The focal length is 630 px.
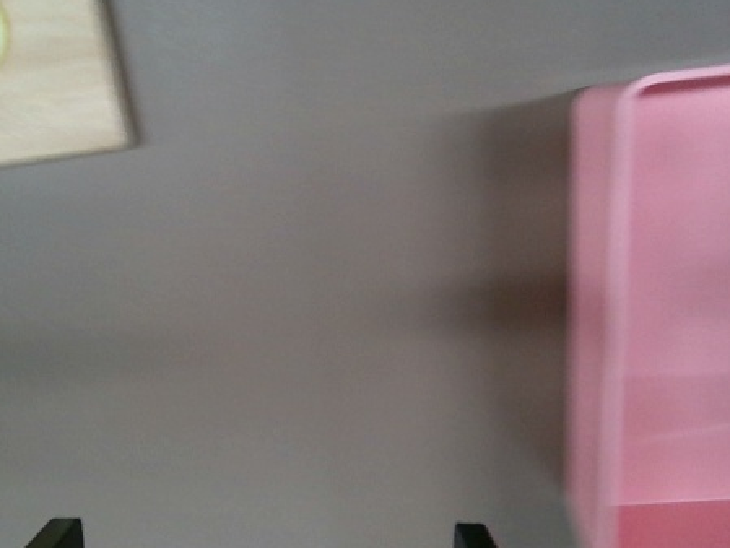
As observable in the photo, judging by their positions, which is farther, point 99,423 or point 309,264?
point 99,423

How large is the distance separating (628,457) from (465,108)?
0.274 metres

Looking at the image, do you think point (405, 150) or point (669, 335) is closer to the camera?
point (405, 150)

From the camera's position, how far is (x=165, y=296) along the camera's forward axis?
42.6 centimetres

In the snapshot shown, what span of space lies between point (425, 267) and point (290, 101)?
13.5 cm

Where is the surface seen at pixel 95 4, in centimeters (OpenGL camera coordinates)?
(-15.7, 15.7, -36.1)

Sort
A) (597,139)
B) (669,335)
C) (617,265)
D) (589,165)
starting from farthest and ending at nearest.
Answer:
(669,335)
(589,165)
(597,139)
(617,265)

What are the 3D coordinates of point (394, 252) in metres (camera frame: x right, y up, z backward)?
(0.018, 0.013, -0.415)

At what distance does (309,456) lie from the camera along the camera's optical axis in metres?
0.464

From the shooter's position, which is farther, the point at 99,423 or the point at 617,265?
the point at 99,423

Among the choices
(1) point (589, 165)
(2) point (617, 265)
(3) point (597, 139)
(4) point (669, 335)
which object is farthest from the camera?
(4) point (669, 335)

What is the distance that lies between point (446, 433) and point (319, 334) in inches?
4.68

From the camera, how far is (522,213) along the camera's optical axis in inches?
15.99

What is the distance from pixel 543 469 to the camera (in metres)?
0.464

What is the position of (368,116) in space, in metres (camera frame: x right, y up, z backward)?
(0.001, 0.095, -0.389)

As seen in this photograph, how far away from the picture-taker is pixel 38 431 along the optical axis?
461mm

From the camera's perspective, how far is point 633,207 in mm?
403

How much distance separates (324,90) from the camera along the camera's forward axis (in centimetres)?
38.4

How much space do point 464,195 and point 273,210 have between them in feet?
0.397

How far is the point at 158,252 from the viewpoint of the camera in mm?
416

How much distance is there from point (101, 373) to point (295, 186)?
201mm

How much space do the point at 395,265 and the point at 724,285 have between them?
20.9cm

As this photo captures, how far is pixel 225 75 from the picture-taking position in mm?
381
